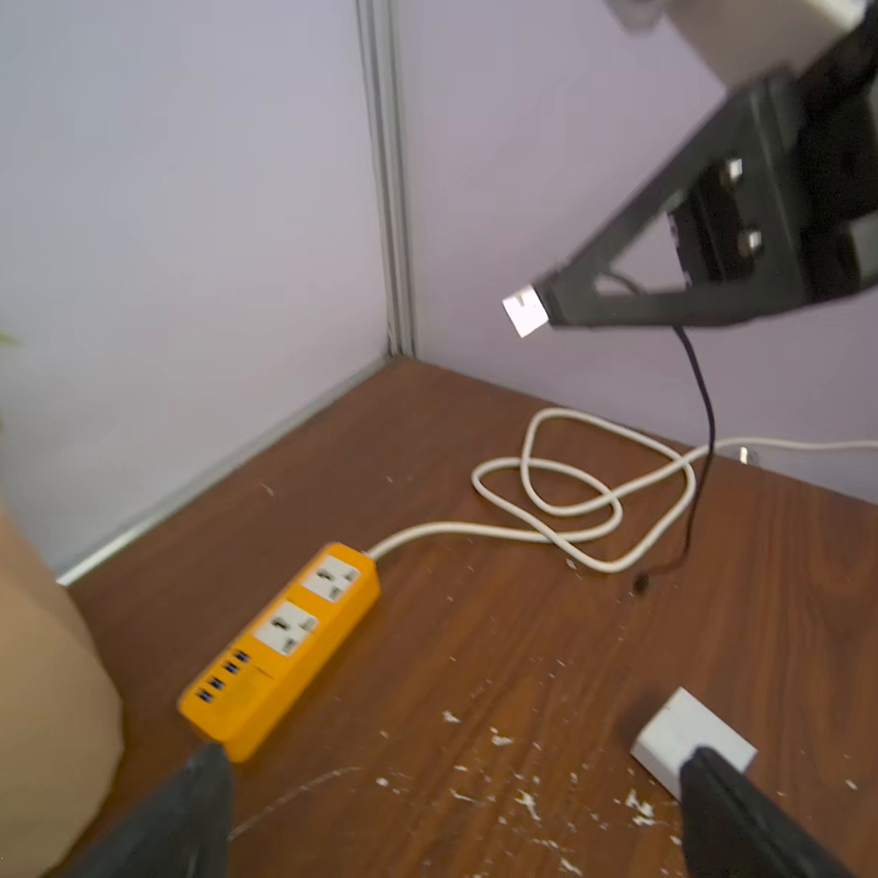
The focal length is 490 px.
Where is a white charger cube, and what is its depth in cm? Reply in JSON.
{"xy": [685, 726], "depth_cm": 30.7}
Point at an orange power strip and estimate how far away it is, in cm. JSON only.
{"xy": [246, 690], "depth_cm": 32.5}
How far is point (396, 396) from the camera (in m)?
0.651
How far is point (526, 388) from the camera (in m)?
0.657
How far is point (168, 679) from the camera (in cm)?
36.5
